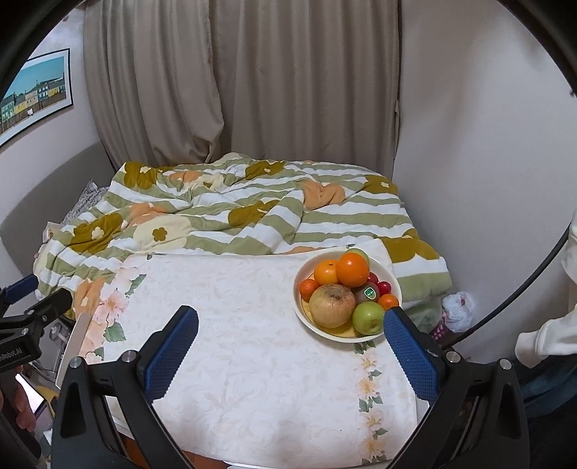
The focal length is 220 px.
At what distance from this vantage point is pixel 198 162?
4.471ft

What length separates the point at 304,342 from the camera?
332 mm

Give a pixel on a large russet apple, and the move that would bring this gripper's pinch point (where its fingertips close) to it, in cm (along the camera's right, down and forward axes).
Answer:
(331,305), offset (6.0, 4.8, 17.8)

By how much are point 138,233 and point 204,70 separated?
3.205ft

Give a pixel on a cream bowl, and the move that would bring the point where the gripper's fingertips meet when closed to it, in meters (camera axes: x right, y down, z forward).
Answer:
(302,306), offset (0.023, 0.067, 0.243)

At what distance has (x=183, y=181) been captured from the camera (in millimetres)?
1057

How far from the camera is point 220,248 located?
750mm

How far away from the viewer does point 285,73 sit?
1026mm

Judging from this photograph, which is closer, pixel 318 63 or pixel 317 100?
pixel 318 63

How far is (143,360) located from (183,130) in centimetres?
151.8

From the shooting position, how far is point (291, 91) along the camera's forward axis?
3.669ft

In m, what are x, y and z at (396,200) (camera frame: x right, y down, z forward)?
(0.507, -0.220, 0.940)

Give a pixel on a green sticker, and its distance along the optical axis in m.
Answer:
(366,292), 0.344 m

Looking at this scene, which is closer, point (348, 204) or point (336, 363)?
point (336, 363)

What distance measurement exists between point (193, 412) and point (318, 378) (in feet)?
0.649

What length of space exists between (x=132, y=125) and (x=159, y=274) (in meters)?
1.392

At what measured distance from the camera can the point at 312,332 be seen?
34.6cm

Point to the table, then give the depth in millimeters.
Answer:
(253, 361), 309 millimeters

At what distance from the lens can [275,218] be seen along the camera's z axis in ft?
2.559

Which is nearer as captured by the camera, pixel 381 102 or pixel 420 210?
pixel 420 210

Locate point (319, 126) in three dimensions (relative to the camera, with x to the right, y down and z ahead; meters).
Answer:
(0.197, -0.770, 1.263)

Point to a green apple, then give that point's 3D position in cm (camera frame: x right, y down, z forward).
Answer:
(368, 318), at (11.4, 10.3, 29.3)
